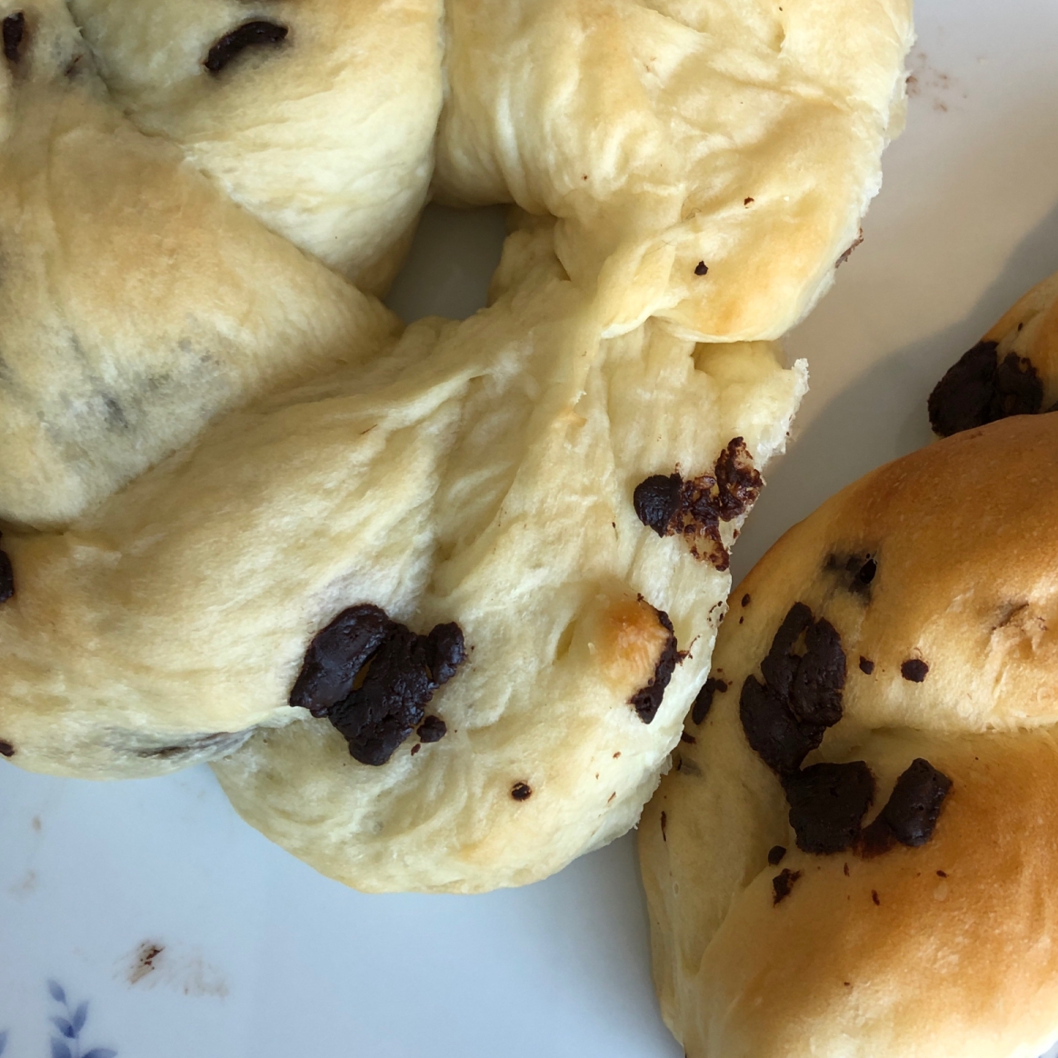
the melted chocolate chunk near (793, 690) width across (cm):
1.1
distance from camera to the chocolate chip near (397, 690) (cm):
16.5
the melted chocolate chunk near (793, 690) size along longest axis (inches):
0.7
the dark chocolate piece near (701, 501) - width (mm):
12
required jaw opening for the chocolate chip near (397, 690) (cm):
1.7
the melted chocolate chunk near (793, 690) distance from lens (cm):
17.7
